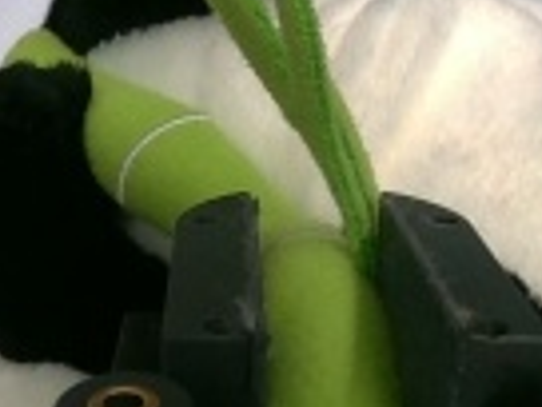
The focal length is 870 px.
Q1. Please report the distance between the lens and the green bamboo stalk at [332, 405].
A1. I'd say 88 mm.

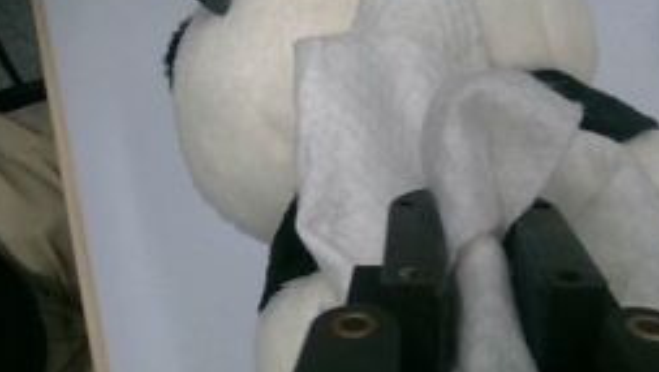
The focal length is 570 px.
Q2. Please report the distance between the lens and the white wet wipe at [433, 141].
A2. I'd say 98 mm.

